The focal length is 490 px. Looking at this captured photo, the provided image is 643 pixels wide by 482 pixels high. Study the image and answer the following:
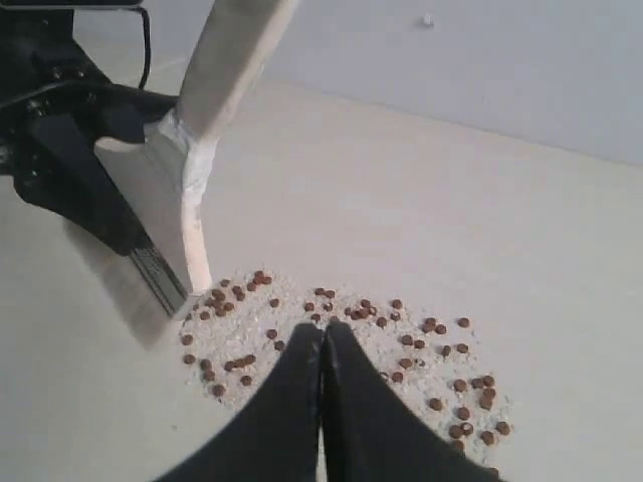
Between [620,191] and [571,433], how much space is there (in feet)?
1.008

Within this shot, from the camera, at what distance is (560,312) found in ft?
1.274

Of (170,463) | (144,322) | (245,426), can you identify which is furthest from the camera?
(144,322)

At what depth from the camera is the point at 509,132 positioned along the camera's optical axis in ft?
2.048

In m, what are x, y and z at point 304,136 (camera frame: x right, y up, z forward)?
(-0.020, 0.114, 0.661)

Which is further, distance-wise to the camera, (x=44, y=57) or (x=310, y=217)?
(x=310, y=217)

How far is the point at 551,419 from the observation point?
316 mm

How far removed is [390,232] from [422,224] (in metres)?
0.035

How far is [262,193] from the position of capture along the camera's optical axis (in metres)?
0.551

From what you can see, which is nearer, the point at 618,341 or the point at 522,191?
the point at 618,341

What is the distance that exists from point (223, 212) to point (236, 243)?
0.058 metres

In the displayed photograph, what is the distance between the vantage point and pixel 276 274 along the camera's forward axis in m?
0.440

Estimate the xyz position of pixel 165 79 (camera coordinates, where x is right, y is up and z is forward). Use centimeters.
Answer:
(-27.0, 24.7, 87.0)

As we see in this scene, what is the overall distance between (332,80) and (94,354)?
0.535 metres

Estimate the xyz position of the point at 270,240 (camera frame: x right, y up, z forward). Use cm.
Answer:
(-4.8, -1.9, 48.0)

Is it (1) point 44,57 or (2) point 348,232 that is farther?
(2) point 348,232

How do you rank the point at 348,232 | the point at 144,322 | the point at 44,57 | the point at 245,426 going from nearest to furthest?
the point at 245,426
the point at 44,57
the point at 144,322
the point at 348,232

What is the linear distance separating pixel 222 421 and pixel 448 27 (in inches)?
20.21

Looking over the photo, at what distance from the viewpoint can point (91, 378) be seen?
357 mm

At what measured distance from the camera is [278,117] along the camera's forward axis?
2.340 ft

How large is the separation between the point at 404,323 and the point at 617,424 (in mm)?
149

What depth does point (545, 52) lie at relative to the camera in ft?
1.816

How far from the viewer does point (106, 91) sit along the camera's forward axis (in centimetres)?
28.3
